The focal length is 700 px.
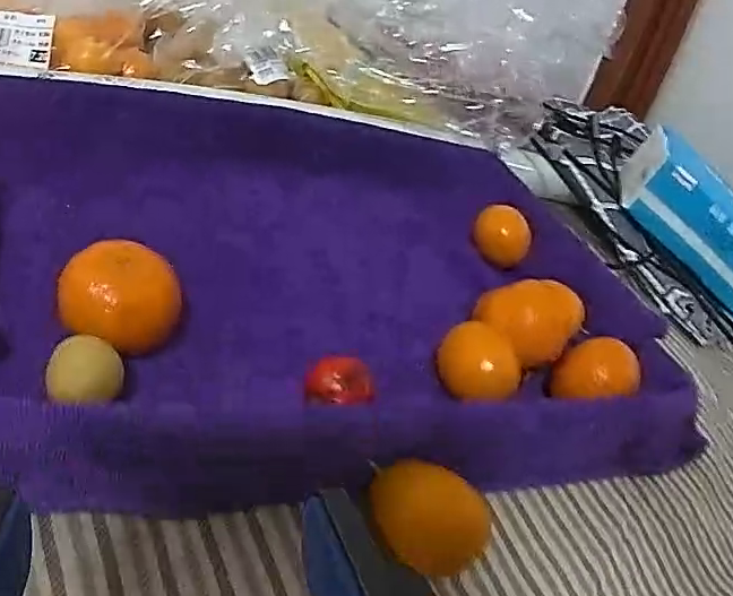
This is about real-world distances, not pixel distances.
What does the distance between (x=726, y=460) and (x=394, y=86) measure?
11.52 inches

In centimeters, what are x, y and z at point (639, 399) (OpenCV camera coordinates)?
(12.1, 4.1, 28.4)

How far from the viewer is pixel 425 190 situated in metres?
0.410

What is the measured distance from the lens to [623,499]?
0.954 ft

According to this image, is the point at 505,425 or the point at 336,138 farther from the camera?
the point at 336,138

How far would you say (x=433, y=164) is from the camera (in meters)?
0.413

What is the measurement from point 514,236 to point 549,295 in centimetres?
8.1

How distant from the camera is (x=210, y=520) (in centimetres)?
19.8

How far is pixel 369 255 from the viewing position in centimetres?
34.2

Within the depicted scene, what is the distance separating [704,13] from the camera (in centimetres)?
67.3

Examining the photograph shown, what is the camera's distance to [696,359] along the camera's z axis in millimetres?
430

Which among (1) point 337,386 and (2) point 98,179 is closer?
(1) point 337,386

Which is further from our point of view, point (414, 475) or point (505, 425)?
point (505, 425)

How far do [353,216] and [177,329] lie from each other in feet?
0.471

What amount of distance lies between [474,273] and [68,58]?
25.1cm

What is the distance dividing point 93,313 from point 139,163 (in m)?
0.132

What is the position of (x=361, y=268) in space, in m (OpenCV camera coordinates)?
(-0.002, -0.014, 0.330)

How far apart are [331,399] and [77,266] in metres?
0.095

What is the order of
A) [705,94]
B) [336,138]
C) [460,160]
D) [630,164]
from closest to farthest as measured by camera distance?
[336,138] → [460,160] → [630,164] → [705,94]

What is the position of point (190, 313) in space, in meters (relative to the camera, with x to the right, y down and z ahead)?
(-0.066, 0.006, 0.257)

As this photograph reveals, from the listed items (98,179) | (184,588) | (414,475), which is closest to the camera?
(184,588)

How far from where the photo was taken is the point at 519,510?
259 millimetres

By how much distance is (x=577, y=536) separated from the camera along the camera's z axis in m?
0.261
